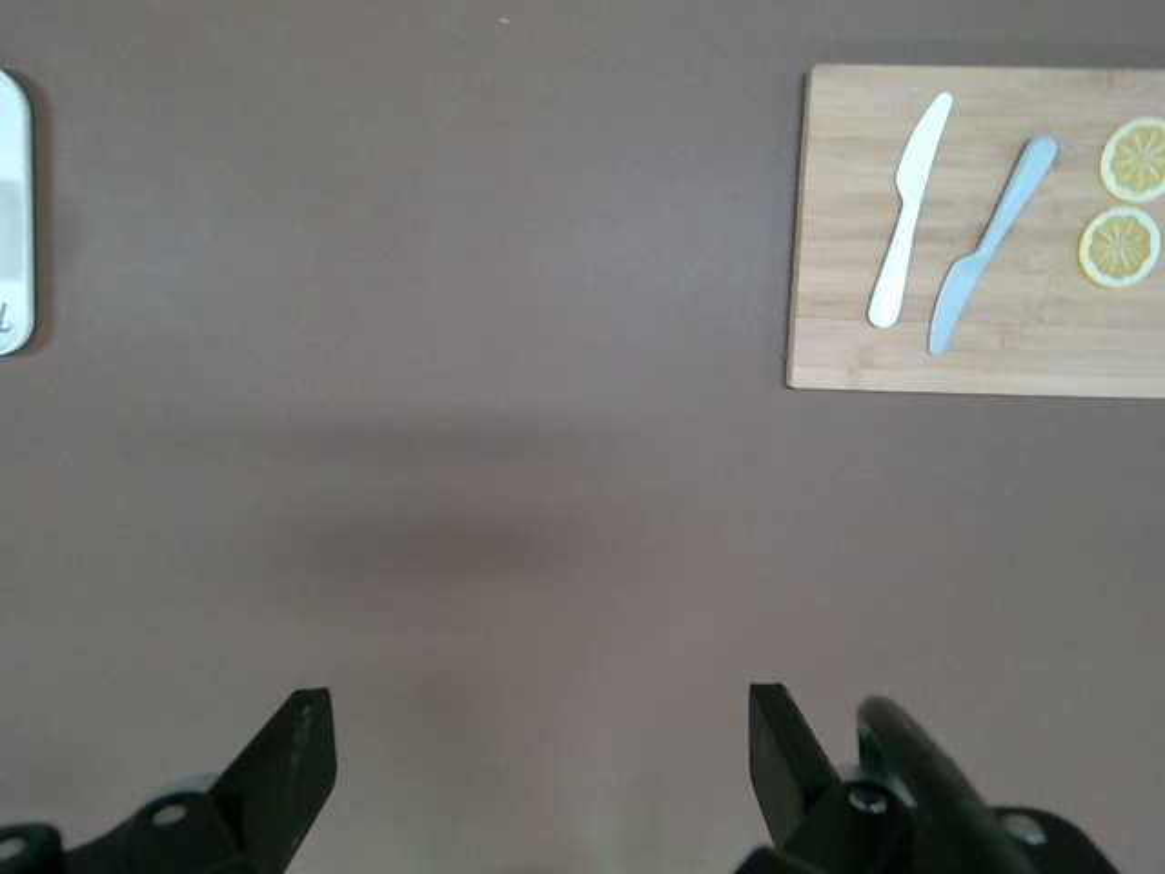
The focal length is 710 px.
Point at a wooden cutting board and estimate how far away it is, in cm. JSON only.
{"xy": [1042, 332], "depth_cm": 54.2}
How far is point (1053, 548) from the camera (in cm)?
57.6
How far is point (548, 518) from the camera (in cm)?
58.1
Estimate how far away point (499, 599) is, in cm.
59.3
